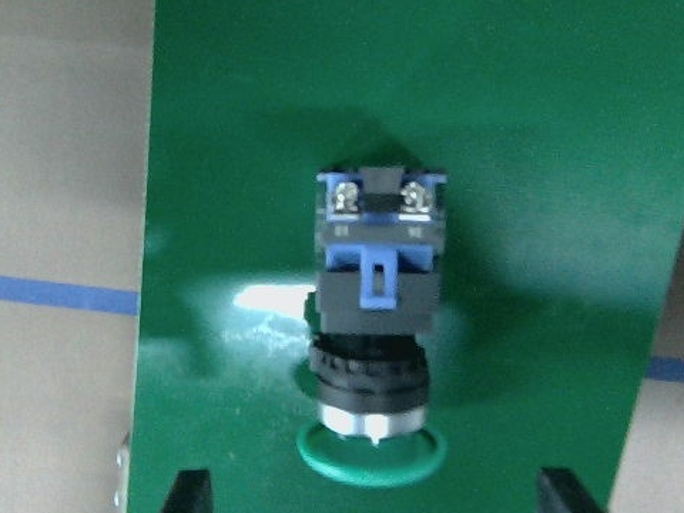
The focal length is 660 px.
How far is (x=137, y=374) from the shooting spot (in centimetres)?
18.1

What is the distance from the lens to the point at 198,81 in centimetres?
16.4

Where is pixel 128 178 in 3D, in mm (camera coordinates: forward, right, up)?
(236, -77, 28)

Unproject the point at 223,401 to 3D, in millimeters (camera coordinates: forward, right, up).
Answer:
(186, -34, -41)

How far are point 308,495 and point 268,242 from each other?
0.253 ft

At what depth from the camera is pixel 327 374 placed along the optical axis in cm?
17.9

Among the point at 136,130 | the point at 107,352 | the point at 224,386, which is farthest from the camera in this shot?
the point at 107,352

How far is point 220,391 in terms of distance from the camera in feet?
0.607

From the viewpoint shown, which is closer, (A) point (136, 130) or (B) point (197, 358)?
(B) point (197, 358)

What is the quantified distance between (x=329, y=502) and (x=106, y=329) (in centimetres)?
11.1

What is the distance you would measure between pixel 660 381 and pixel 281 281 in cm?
17.2

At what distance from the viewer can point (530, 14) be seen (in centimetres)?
16.5

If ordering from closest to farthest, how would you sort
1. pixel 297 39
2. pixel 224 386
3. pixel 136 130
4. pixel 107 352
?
1. pixel 297 39
2. pixel 224 386
3. pixel 136 130
4. pixel 107 352

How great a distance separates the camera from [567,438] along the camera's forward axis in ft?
0.638

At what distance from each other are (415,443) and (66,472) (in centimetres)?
15.6

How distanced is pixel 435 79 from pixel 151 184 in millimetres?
77

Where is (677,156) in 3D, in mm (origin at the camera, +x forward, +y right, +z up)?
(176, 89, 27)

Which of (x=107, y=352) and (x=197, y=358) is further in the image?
(x=107, y=352)

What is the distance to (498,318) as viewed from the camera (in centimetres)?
18.4

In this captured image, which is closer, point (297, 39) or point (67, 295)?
point (297, 39)

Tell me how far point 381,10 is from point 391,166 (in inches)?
1.50

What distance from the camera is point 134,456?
0.188 m

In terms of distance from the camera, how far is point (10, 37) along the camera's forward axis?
0.731ft
